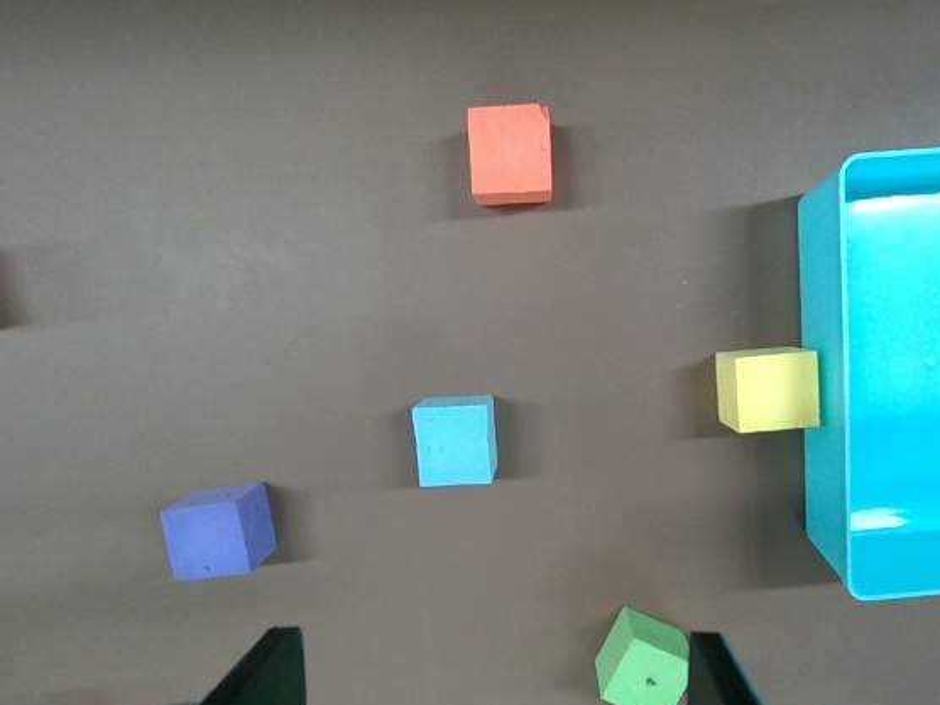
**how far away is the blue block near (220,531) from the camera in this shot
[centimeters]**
It's about 51.8 centimeters away.

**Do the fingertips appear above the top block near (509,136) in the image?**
No.

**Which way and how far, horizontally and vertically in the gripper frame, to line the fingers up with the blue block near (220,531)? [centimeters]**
Go 24.4 centimeters to the left and 7.9 centimeters down.

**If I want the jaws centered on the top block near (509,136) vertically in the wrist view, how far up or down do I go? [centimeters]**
22.1 centimeters up in the tool frame.

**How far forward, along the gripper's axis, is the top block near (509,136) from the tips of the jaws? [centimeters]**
33.9 centimeters from the fingertips.

